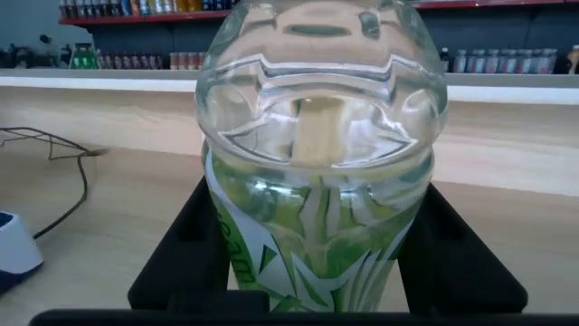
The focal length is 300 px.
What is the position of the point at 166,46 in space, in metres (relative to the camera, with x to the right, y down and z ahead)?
(-0.840, -0.791, 2.036)

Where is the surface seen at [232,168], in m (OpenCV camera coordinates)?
(-0.014, 0.002, 0.077)

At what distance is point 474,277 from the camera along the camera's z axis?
67 mm

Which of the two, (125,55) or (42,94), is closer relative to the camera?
(42,94)

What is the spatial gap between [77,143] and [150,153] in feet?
0.788

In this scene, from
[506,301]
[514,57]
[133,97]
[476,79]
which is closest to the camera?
[506,301]

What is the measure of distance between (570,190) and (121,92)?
806mm

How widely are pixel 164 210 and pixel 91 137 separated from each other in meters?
0.417

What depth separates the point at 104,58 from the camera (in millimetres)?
1843

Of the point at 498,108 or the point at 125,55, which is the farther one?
the point at 125,55

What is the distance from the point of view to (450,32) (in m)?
1.553

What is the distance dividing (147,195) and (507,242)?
1.635 ft

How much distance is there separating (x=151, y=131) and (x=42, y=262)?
1.123ft

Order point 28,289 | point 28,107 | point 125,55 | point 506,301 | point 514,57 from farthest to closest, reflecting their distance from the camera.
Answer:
1. point 125,55
2. point 514,57
3. point 28,107
4. point 28,289
5. point 506,301

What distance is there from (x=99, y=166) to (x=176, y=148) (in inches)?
5.77

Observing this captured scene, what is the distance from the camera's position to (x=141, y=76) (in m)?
0.521

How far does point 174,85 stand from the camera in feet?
1.528

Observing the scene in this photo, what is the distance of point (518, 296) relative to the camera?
63 mm

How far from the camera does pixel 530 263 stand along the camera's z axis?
0.321 metres

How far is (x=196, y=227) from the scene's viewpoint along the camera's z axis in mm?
86

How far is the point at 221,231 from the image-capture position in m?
0.087

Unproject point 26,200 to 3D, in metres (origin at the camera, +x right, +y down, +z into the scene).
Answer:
(-0.409, 0.061, 0.461)

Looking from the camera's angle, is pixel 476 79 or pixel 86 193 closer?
pixel 476 79
